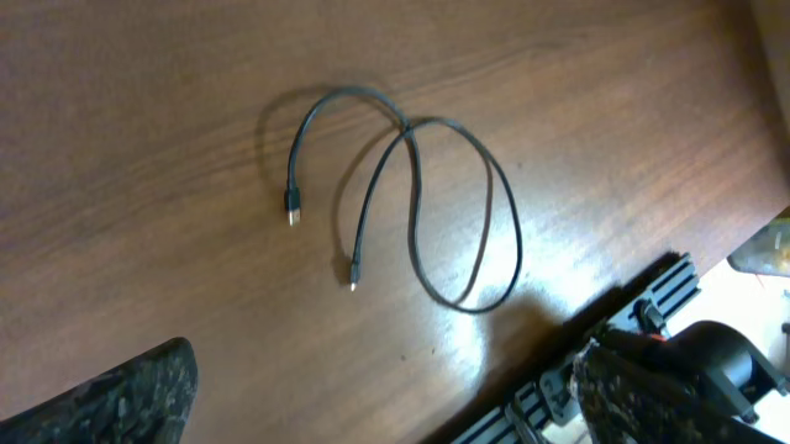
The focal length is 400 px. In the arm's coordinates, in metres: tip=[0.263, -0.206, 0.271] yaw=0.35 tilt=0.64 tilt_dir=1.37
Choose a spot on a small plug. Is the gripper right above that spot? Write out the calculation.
Small plug: pixel (291, 193)
Spot straight below the gripper: (280, 281)
Offset right in the picture ≈ 0.006 m
Offset up in the picture ≈ 0.078 m
Picture right, in the arm's axes = (cos(yaw), sin(yaw)) = (cos(0.35), sin(0.35)) = (0.939, 0.343)
Picture up, in the arm's axes = (-sin(yaw), cos(yaw)) = (-0.343, 0.939)
Move = offset right × picture right + offset up × picture up = 0.006 × (0.939, 0.343) + 0.078 × (-0.343, 0.939) = (-0.021, 0.075) m
Target = tip + move = (0.263, -0.206) + (-0.021, 0.075) = (0.242, -0.131) m
Length of the move = √((-0.021)² + 0.075²) = 0.078 m
Lined up (within 0.02 m)? 0.078 ≥ 0.02, so no
